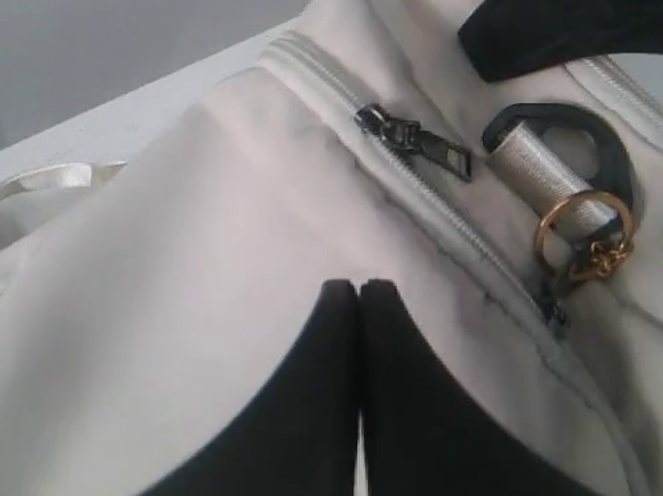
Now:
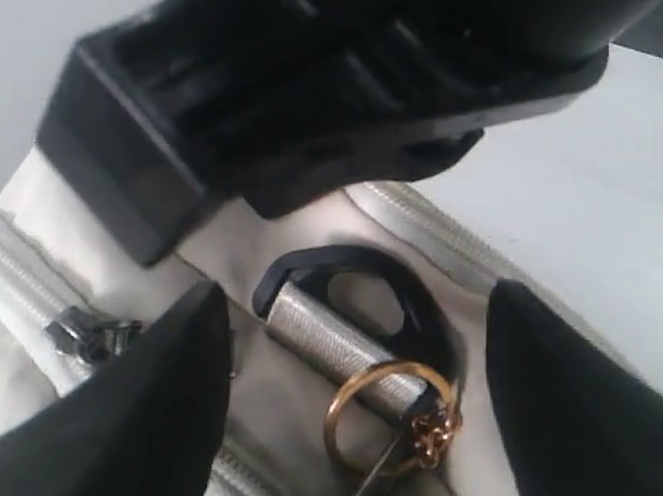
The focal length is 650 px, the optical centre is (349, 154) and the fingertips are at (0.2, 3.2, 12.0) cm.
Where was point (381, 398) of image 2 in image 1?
[574, 221]
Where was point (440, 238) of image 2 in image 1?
[641, 110]
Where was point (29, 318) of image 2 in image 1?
[339, 106]
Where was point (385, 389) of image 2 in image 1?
[579, 215]
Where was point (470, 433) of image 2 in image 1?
[642, 262]
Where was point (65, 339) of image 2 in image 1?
[373, 121]
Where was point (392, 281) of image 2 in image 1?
[596, 137]
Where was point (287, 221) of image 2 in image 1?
[507, 84]
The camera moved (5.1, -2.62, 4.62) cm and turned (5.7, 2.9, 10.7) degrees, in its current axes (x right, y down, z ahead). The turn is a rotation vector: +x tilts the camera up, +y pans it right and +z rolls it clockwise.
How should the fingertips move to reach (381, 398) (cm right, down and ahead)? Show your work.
Same point in image 1: (574, 221)
Lens distortion: small
Corrected for the turn = (574, 221) rotated by (-5.7, -2.9, -10.7) degrees = (555, 245)
Disparity in x = 555 - 381 = 174 px
Pixels from centre = 555 - 349 = 206 px
Depth = (focal length * move right - pixels from centre * move ahead) / disparity = (650 * 5.1 - 206 * 4.62) / 174 = (3315 - 951.72) / 174 = 2363.28 / 174 = 13.6 cm
Right of the camera = (x - centre x) * depth / focal length = (381 - 349) * 13.6 / 650 = 0.7 cm
Down from the camera = (y - centre y) * depth / focal length = (398 - 154) * 13.6 / 650 = 5.1 cm
From the fingertips = (right, down, depth) - fingertips = (0.7, 5.1, 13.6) - (0.2, 3.2, 12.0) = (0.5, 1.9, 1.6) cm
Between the fingers? no
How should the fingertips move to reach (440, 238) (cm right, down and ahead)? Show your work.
Same point in image 1: (641, 110)
Lens distortion: small
Corrected for the turn = (641, 110) rotated by (-5.7, -2.9, -10.7) degrees = (594, 126)
Disparity in x = 594 - 440 = 154 px
Pixels from centre = 594 - 349 = 245 px
Depth = (focal length * move right - pixels from centre * move ahead) / disparity = (650 * 5.1 - 245 * 4.62) / 154 = (3315 - 1131.9) / 154 = 2183.1 / 154 = 14.2 cm
Right of the camera = (x - centre x) * depth / focal length = (440 - 349) * 14.2 / 650 = 2.0 cm
Down from the camera = (y - centre y) * depth / focal length = (238 - 154) * 14.2 / 650 = 1.8 cm
From the fingertips = (right, down, depth) - fingertips = (2.0, 1.8, 14.2) - (0.2, 3.2, 12.0) = (1.8, -1.4, 2.2) cm
Between the fingers? no
